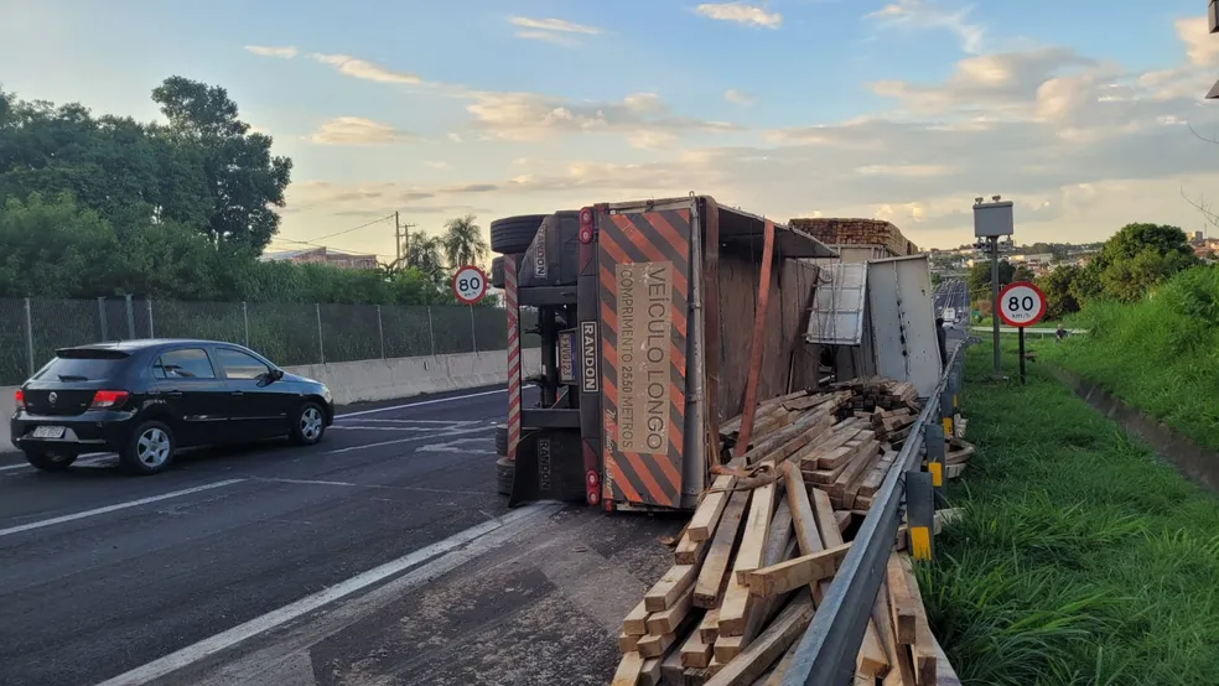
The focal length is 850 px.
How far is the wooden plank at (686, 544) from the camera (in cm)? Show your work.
Endpoints: (688, 527), (675, 562)
Physical size ≈ 20.1 cm
Apparent size = √((688 - 675)² + (562 - 527)²) = 37 px
Distance = focal length × physical size / apparent size = 850 × 20.1 / 37 = 461.8 cm
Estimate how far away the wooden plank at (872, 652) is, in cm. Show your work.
Endpoints: (873, 620), (861, 674)
Physical size ≈ 19.9 cm
Apparent size = √((873 - 861)² + (674 - 620)²) = 55 px
Distance = focal length × physical size / apparent size = 850 × 19.9 / 55 = 307.5 cm
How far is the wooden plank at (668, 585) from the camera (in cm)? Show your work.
Endpoints: (693, 565), (648, 611)
Physical size ≈ 30.9 cm
Apparent size = √((693 - 648)² + (611 - 565)²) = 64 px
Distance = focal length × physical size / apparent size = 850 × 30.9 / 64 = 410.4 cm
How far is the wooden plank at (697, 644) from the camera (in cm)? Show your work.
Endpoints: (702, 619), (695, 669)
Physical size ≈ 21.1 cm
Apparent size = √((702 - 695)² + (669 - 619)²) = 50 px
Distance = focal length × physical size / apparent size = 850 × 21.1 / 50 = 358.7 cm
